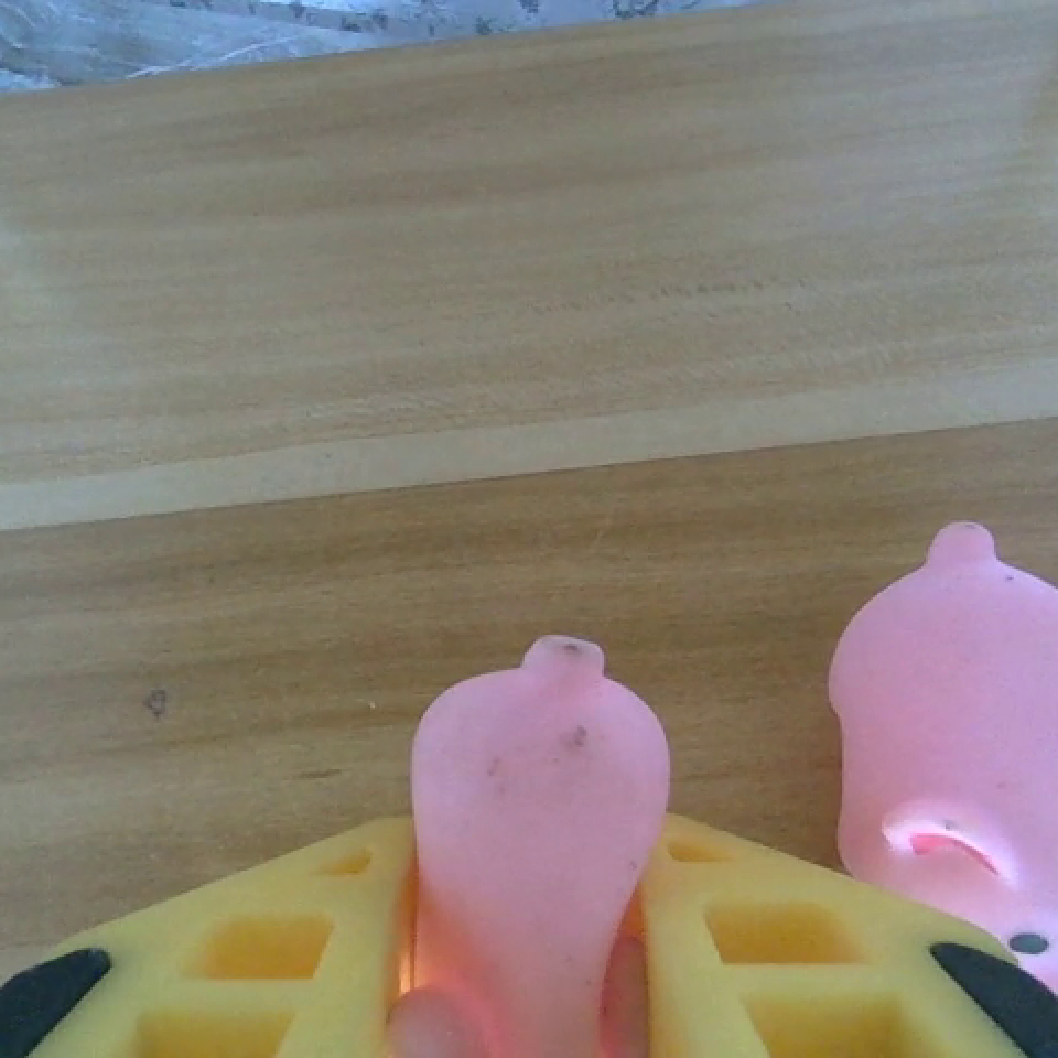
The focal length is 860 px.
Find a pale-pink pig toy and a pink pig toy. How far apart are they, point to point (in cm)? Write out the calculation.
Pale-pink pig toy: pixel (538, 772), depth ≈ 7.6 cm
Pink pig toy: pixel (1003, 803), depth ≈ 8.3 cm
Difference across the image ≈ 4.6 cm
Depth difference = 8.3 − 7.6 = 0.7 cm
Total distance = √(difference across the image² + depth difference²) = √(4.6² + 0.7²) = 4.7 cm
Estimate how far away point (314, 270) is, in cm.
15.8
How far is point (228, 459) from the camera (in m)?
0.138
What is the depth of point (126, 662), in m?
0.121
